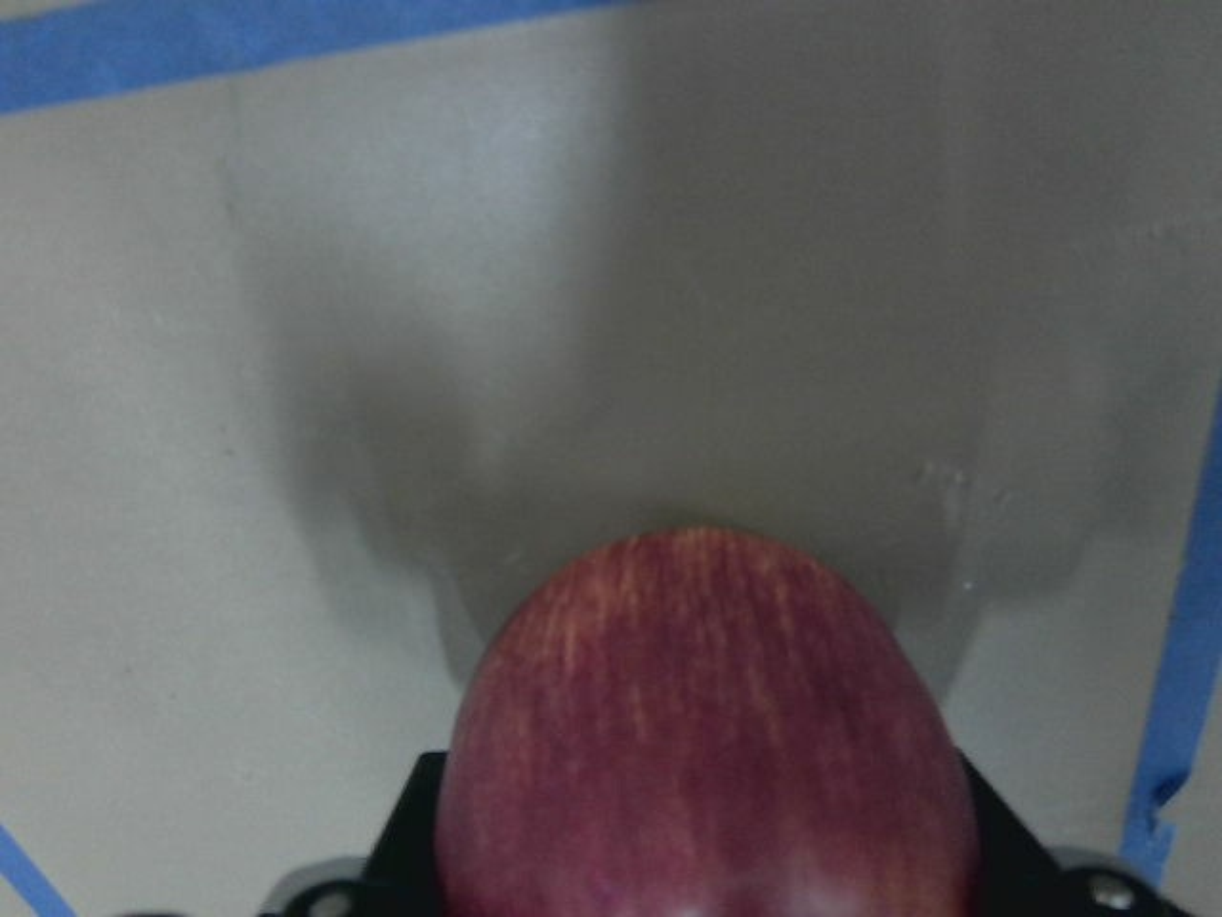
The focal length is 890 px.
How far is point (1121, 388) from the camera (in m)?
0.122
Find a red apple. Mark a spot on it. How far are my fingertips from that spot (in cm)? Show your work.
Where the fingertips would meet: at (684, 779), depth ≈ 16.0 cm
Red apple: at (697, 734), depth ≈ 10.9 cm
Ahead = object depth − fingertip depth = 10.9 − 16.0 = -5.1 cm
Right of the fingertips ≈ -0.2 cm
Down from the fingertips ≈ -2.4 cm
Distance = √(ahead² + right² + down²) = √((-5.1)² + (-0.2)² + (-2.4)²) = 5.6 cm
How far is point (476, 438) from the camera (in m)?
0.133
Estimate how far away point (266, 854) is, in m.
0.193
